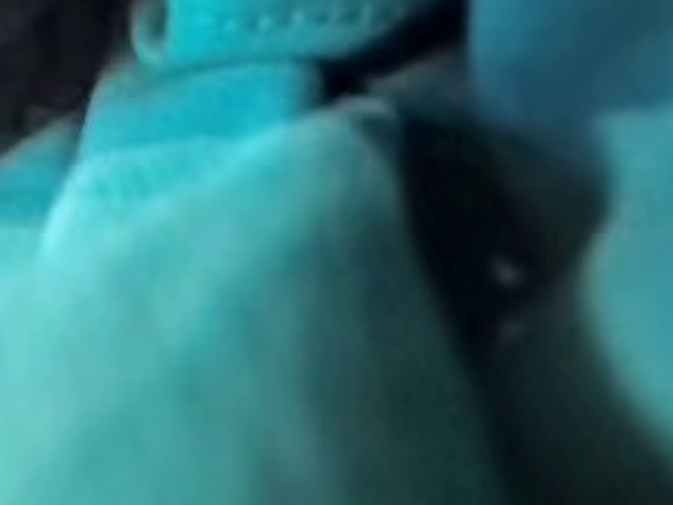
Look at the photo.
Input: Distance of point (219,194) relative to point (75,433)? (Unit: centimetres)
Output: approximately 1.9 centimeters
Input: what's the real distance point (181,196) to point (32,416)
(Unit: centimetres)
Output: approximately 2.1 centimeters
Input: Distance of point (219,194) from camera < 9.2 centimeters? Reply YES or NO.
Output: YES
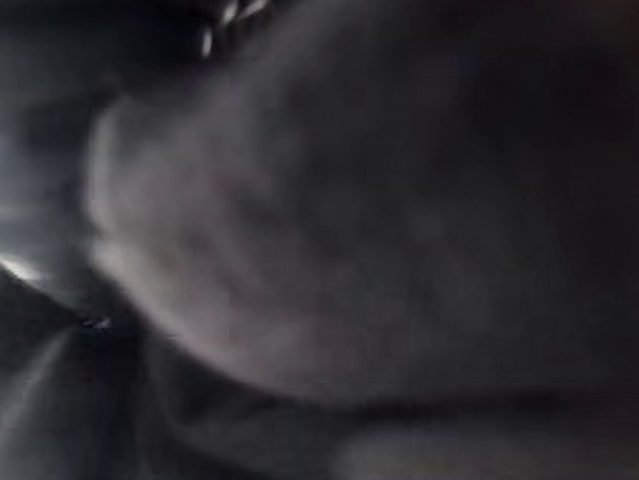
Input: Distance of point (539,409) relative to point (503,251)? (Unit: centimetres)
Output: approximately 3.0 centimeters
Input: what's the real distance point (483,151) to point (495,282)
(Unit: centimetres)
Output: approximately 2.4 centimeters
Input: Distance of point (622,96) from camera < 4.4 centimeters? Reply YES or NO.
Output: NO
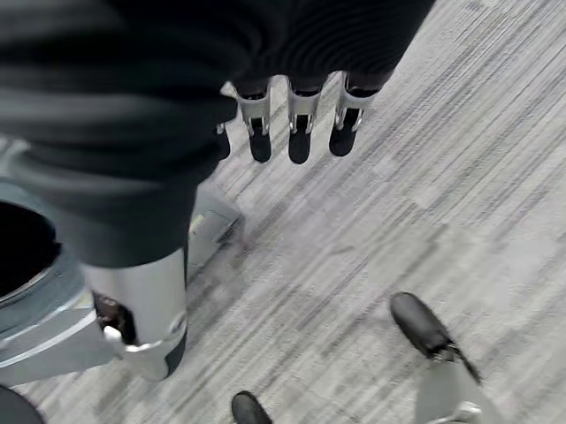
Input: Distance of point (314,352) relative to point (133,352)? (Unit: centimetres)
Output: approximately 55.6 centimeters
Input: what's the real distance point (424,278) to point (279,190)
(Unit: centimetres)
Output: approximately 36.6 centimeters
Input: Distance of point (279,190) from camera < 130 centimeters? Reply YES or NO.
Output: YES
